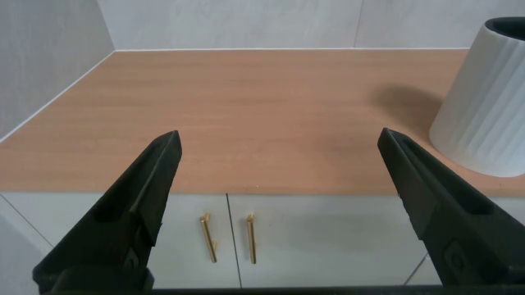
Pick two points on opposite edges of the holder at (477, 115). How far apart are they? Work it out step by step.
Actual size ~ 20.9 cm
Edges: (477, 34), (477, 171)
Size in pixels = 171 - 34 = 137 px
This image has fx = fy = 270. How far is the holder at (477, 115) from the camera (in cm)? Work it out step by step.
Distance = focal length * actual size / size in pixels = 270 * 20.9 / 137 = 41.2 cm
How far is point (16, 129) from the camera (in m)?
0.53
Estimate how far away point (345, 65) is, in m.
0.78
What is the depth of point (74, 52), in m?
0.70
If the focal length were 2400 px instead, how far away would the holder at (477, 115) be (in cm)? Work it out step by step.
Distance = focal length * actual size / size in pixels = 2400 * 20.9 / 137 = 366.1 cm
